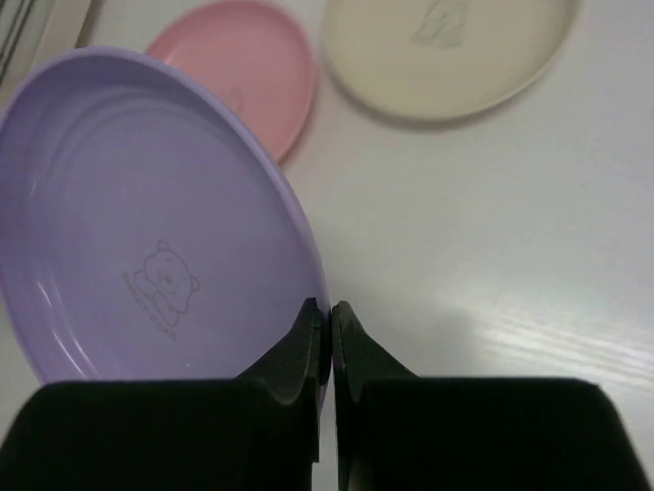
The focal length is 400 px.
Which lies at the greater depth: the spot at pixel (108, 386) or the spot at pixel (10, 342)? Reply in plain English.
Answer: In terms of distance to the camera, between the spot at pixel (108, 386) and the spot at pixel (10, 342) the larger belongs to the spot at pixel (10, 342).
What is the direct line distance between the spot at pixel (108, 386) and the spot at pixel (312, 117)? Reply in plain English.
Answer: As the crow flies, the spot at pixel (108, 386) to the spot at pixel (312, 117) is 34.5 cm.
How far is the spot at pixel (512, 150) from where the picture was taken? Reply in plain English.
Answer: Seen from the camera, the spot at pixel (512, 150) lies at a depth of 30.0 cm.
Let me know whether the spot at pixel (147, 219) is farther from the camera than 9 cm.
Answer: Yep
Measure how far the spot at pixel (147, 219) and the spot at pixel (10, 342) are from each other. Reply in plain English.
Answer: The real-world distance between the spot at pixel (147, 219) and the spot at pixel (10, 342) is approximately 35.5 cm.
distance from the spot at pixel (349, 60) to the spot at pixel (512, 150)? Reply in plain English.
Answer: The actual distance between the spot at pixel (349, 60) and the spot at pixel (512, 150) is close to 15.4 cm.
